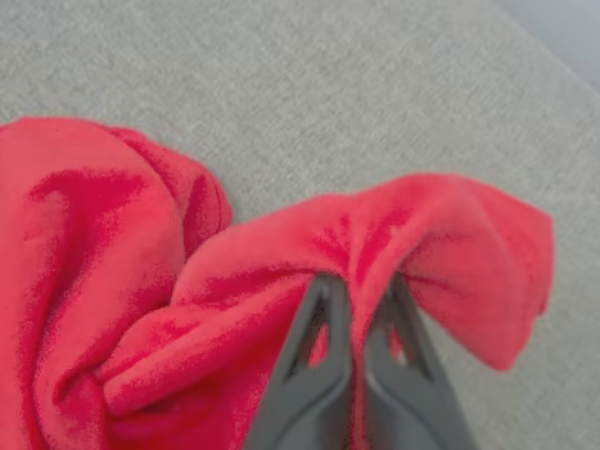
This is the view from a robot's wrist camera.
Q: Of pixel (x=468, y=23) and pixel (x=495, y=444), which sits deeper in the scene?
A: pixel (x=468, y=23)
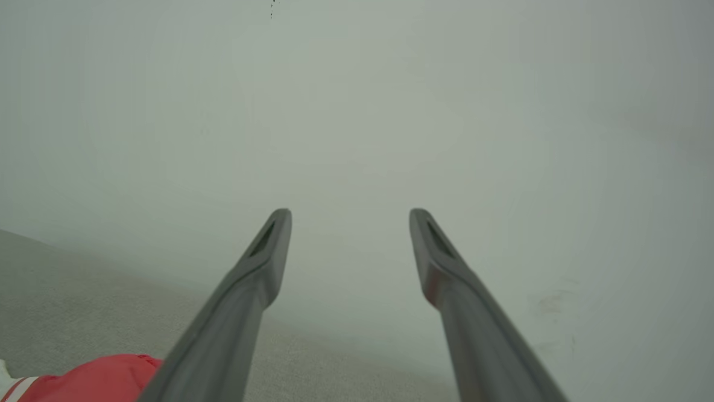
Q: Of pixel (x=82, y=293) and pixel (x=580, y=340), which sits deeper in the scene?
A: pixel (x=580, y=340)
